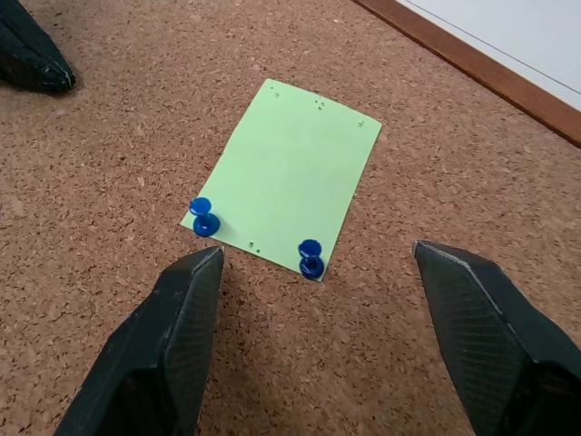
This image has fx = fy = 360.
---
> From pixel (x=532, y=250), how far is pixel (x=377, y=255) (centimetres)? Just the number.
5
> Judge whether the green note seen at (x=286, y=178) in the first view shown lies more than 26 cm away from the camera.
no
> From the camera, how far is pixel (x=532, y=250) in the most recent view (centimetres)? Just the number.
12
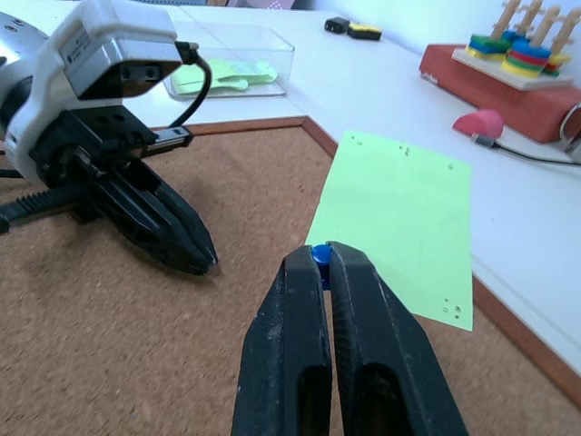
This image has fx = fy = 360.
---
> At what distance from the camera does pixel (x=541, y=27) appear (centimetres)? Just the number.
43
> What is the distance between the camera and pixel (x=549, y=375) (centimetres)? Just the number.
18
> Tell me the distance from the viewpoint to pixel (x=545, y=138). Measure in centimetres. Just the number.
44
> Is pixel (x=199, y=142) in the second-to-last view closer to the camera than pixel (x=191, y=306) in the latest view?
yes
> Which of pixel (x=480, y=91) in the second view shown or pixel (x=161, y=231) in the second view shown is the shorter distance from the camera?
pixel (x=161, y=231) in the second view shown
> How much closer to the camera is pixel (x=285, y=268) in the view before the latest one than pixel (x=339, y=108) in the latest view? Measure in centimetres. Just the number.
32
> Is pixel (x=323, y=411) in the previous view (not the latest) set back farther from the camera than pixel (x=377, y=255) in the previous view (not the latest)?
no
